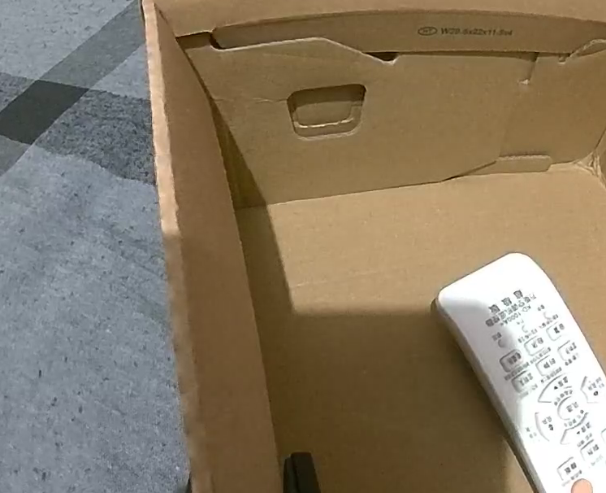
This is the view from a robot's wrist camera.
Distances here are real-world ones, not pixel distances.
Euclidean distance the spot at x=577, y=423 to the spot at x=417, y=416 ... 6.2 cm
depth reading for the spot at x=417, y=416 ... 17.7 cm
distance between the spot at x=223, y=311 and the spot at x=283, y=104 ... 10.6 cm
